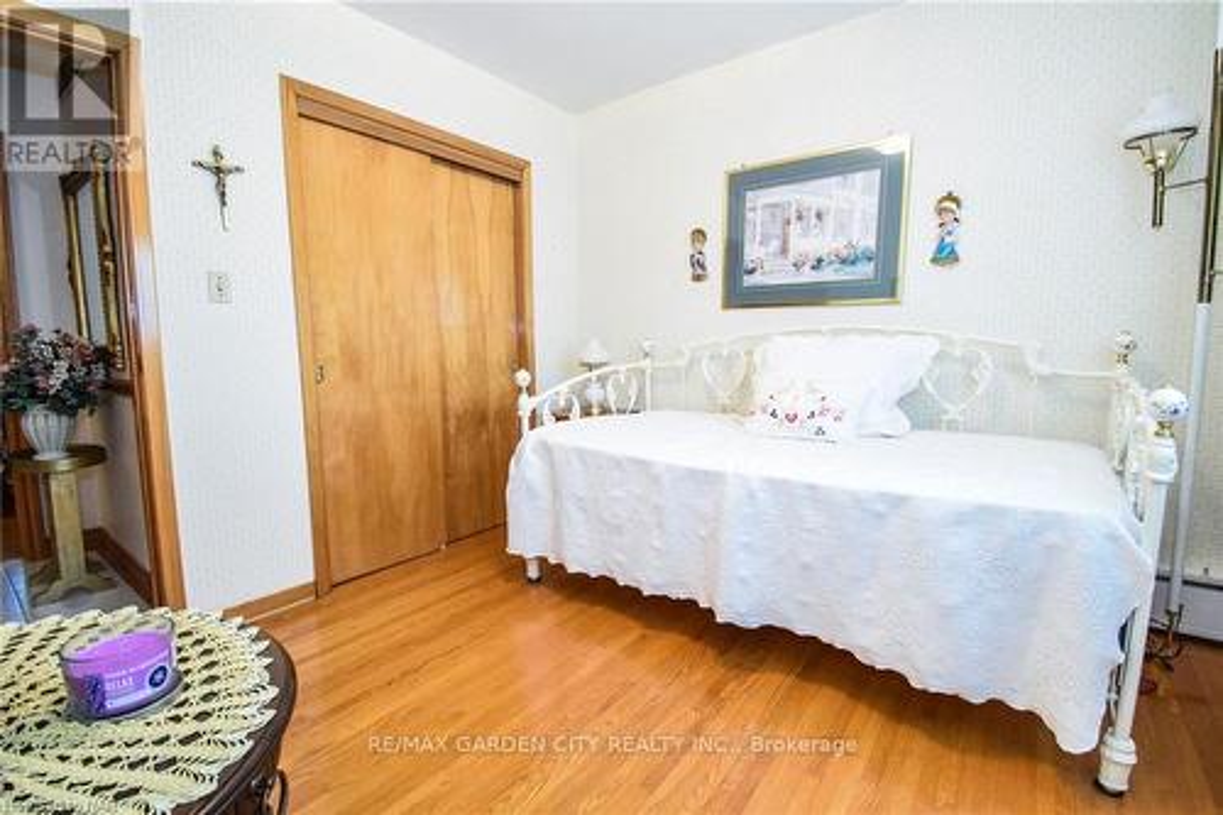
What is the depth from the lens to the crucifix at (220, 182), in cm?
179.6
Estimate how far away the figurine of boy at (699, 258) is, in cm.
269.0
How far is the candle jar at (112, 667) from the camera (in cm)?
56.1
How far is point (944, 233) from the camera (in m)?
2.047
